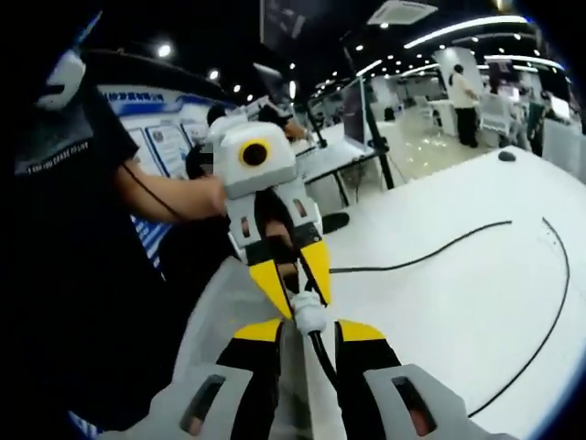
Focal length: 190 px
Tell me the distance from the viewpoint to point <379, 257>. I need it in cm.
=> 40.2 centimeters
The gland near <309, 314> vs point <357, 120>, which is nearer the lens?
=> the gland near <309, 314>
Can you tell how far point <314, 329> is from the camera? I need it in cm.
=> 11.1 centimeters
